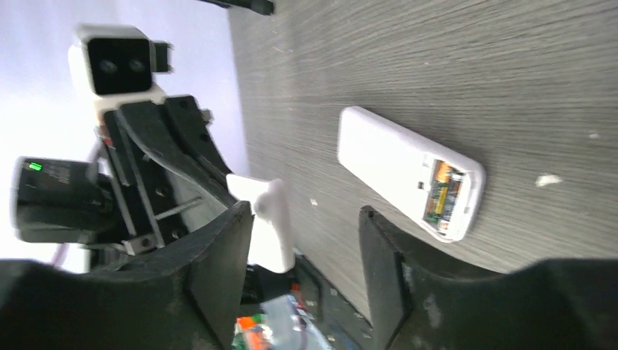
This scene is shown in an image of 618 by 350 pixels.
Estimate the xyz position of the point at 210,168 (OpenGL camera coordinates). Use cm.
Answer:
(-6.0, 0.4, -18.9)

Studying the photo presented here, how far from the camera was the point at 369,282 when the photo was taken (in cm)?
12.2

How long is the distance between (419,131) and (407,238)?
135 mm

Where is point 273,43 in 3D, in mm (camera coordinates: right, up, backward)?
(-51, 180, -427)

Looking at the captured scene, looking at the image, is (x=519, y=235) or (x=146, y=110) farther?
(x=146, y=110)

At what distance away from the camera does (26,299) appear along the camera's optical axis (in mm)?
35

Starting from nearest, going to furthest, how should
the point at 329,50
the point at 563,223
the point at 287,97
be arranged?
the point at 563,223 < the point at 329,50 < the point at 287,97

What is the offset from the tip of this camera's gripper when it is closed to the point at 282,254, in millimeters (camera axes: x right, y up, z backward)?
(-12, -23, -13)

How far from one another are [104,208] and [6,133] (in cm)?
47.7

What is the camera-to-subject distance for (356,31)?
25.9 cm

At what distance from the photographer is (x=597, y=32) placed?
0.123 meters

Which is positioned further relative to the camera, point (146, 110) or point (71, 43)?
point (71, 43)

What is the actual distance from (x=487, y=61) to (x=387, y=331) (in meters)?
0.146

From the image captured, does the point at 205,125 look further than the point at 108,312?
Yes

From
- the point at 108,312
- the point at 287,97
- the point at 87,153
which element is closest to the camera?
the point at 108,312

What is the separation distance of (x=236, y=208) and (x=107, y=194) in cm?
18.8

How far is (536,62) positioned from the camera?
143 mm

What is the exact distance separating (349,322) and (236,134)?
47.5cm

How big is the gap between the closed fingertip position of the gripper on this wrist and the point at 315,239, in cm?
28.4

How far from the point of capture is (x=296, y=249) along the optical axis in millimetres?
504

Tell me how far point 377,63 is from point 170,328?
228 millimetres

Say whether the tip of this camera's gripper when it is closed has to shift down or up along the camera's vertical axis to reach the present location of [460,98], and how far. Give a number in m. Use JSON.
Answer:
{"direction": "up", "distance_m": 0.062}

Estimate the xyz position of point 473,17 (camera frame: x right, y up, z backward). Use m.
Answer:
(0.087, 0.085, -0.167)

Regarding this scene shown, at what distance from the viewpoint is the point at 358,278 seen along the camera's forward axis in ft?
1.102

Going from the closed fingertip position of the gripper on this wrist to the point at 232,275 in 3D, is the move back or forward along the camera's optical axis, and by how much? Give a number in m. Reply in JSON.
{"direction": "back", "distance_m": 0.037}

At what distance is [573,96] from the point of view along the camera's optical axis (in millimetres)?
133

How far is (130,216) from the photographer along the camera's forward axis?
20.8 centimetres
